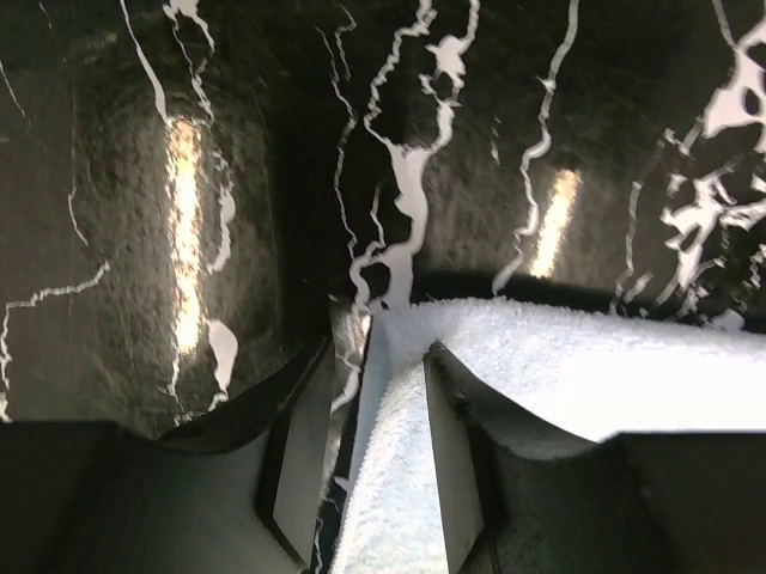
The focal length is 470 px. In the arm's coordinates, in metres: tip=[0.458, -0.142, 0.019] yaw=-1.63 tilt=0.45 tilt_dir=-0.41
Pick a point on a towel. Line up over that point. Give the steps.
Towel: at (600, 376)
Spot straight below the gripper: (375, 341)
Error right in the image ≈ 0.081 m
Error up in the image ≈ -0.018 m
Image right, in the arm's axes = (cos(yaw), sin(yaw)) = (cos(-1.63), sin(-1.63)) = (-0.059, -0.998)
Image up, in the arm's axes = (-sin(yaw), cos(yaw)) = (0.998, -0.059)
Move = error right × image right + error up × image up = 0.081 × (-0.059, -0.998) + (-0.018) × (0.998, -0.059) = (-0.023, -0.080) m
Target = tip + move = (0.458, -0.142) + (-0.023, -0.080) = (0.435, -0.222) m
Length of the move = √((-0.023)² + (-0.080)²) = 0.083 m
Lined up before the move (within 0.02 m)? 0.083 ≥ 0.02, so no
